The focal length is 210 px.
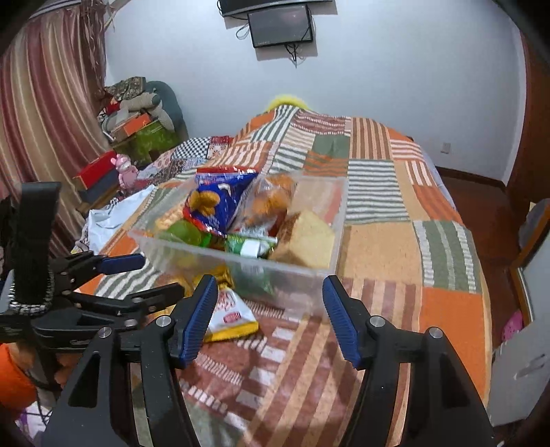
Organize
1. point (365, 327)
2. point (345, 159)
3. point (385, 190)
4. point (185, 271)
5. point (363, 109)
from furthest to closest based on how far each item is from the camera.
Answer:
point (363, 109) → point (345, 159) → point (385, 190) → point (185, 271) → point (365, 327)

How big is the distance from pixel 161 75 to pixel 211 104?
22.85 inches

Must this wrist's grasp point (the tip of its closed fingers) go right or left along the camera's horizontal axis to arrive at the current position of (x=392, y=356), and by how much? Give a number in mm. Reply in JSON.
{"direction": "right", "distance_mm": 41}

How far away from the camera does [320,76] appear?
1.133 meters

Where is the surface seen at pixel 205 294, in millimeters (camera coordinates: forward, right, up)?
(96, -31, -32)

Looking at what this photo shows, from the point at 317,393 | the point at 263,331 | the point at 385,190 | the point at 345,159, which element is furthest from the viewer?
the point at 345,159

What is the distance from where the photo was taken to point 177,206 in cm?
28.4

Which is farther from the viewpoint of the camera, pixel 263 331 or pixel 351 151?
pixel 351 151

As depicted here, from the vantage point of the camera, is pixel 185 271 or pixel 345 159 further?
pixel 345 159

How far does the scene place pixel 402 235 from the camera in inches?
9.76

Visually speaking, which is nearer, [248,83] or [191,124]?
[248,83]

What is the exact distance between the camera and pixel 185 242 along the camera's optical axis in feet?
0.731

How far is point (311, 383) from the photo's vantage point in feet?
0.464

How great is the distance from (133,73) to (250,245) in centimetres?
220.7

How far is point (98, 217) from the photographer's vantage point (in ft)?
2.087

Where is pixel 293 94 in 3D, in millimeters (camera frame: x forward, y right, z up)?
(1279, 172, 938)

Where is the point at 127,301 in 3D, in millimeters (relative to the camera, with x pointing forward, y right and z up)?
(118, -99, -51)

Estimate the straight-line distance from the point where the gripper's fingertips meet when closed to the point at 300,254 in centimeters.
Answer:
6.8

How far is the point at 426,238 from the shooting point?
0.224m

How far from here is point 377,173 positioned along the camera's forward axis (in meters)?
0.446

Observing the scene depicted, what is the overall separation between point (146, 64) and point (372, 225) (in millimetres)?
2114

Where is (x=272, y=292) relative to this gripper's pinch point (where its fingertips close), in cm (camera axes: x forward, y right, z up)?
(6.1, 0.2, -2.2)

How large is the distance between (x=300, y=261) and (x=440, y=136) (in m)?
1.741

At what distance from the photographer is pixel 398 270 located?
0.666 ft

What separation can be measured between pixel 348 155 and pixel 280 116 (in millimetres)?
287

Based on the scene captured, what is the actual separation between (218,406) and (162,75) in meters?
2.057

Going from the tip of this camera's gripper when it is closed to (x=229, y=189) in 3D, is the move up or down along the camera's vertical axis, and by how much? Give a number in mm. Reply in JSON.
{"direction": "up", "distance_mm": 81}
